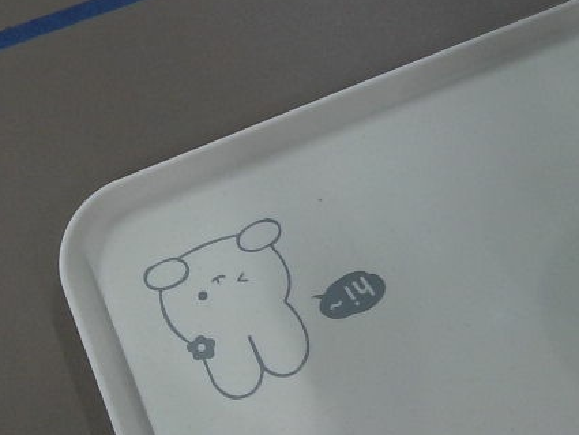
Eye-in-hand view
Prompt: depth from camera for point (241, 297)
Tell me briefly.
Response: Depth: 25.4 centimetres.

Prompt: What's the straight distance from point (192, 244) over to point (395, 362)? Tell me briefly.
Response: I'd say 9.3 centimetres.

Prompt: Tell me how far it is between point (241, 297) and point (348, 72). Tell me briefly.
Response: Approximately 11.6 centimetres.

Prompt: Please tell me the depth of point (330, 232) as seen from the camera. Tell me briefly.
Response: Point (330, 232) sits about 26.6 centimetres away.

